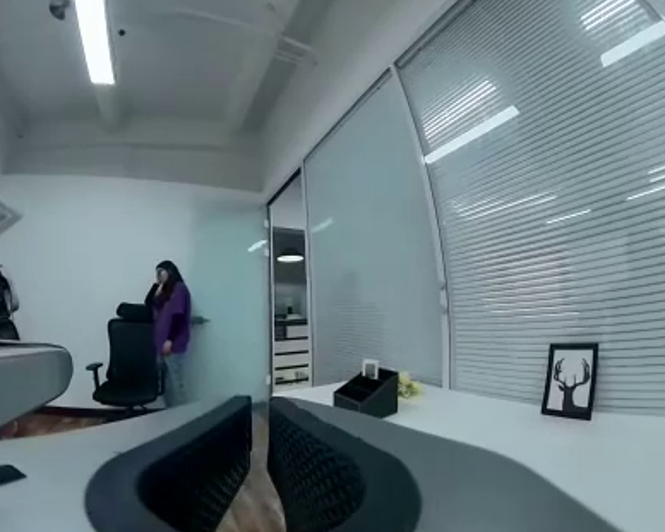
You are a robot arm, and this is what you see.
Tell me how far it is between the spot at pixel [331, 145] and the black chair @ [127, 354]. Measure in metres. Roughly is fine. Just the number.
2.4
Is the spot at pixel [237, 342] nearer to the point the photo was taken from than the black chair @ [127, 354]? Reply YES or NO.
NO
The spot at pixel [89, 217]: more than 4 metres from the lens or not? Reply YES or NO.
NO
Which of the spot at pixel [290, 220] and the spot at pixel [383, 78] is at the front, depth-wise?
spot at pixel [383, 78]
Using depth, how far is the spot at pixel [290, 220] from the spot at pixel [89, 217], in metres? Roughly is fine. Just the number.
2.2
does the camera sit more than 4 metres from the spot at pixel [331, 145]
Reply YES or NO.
NO
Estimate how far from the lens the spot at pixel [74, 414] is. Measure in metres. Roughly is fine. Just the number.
1.5
